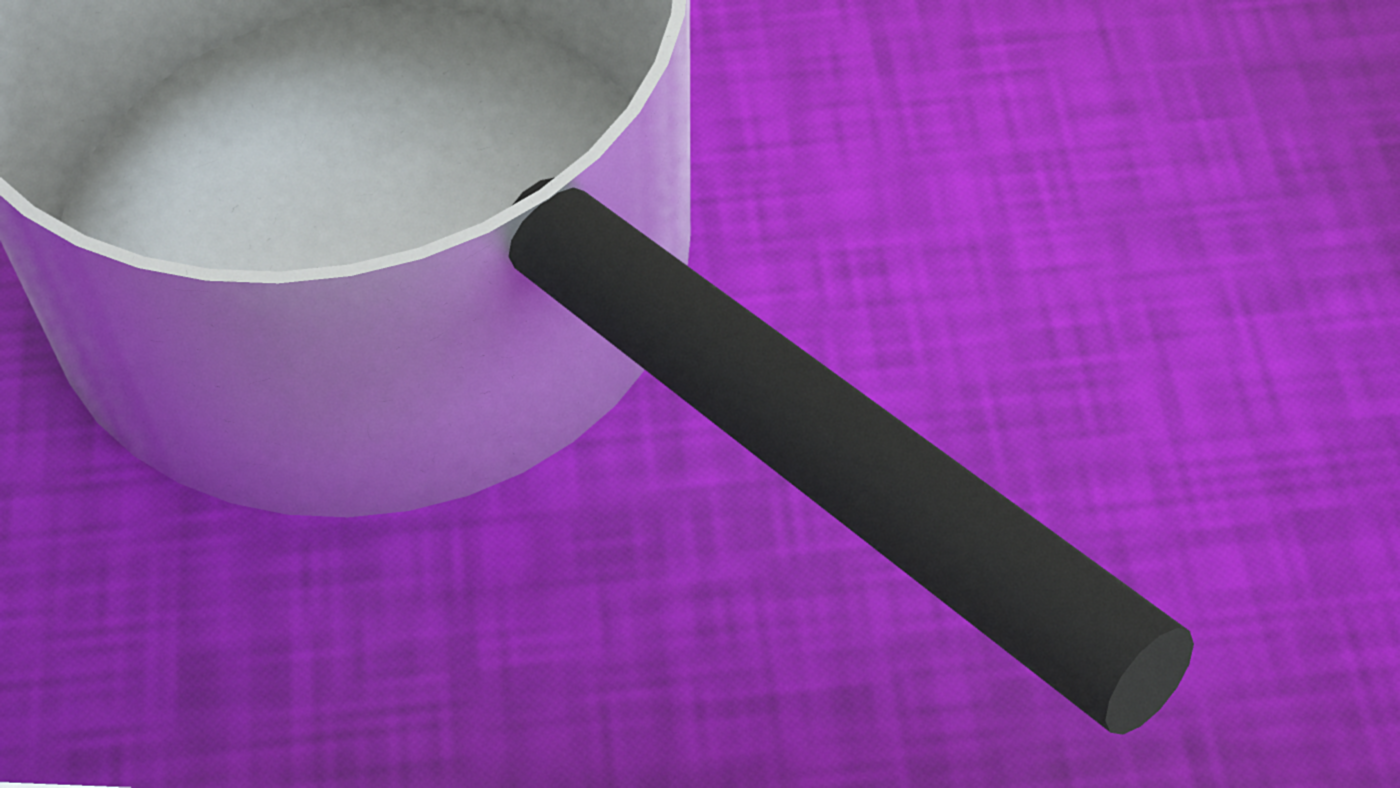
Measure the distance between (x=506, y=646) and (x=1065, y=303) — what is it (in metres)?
0.165

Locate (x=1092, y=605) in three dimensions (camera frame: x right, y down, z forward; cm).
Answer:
(6.7, 3.6, 40.6)

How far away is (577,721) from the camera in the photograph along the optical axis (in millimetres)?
533

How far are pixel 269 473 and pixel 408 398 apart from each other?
45 mm

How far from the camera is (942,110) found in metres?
0.632

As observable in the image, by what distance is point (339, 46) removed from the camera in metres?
0.645

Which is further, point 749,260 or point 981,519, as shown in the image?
point 749,260

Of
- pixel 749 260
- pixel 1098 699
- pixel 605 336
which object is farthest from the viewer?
pixel 749 260

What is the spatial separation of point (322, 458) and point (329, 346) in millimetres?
45

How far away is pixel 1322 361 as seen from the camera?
22.96 inches

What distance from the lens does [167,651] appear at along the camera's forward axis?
54.6 centimetres

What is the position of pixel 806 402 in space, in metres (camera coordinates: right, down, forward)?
(0.020, 0.002, 0.447)

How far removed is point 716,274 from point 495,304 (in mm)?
103

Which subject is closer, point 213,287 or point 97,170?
point 213,287

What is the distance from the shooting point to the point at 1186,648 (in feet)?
1.345

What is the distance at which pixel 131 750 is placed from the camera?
53.2 centimetres

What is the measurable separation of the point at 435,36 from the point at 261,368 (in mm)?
163

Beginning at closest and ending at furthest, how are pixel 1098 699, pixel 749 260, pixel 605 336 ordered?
pixel 1098 699 → pixel 605 336 → pixel 749 260

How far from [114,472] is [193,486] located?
21mm

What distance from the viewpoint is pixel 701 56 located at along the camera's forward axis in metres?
0.645

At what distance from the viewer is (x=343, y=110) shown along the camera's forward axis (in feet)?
2.074

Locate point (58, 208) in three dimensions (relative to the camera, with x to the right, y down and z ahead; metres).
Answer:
(-0.164, -0.047, 0.611)

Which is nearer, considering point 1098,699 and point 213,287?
point 1098,699
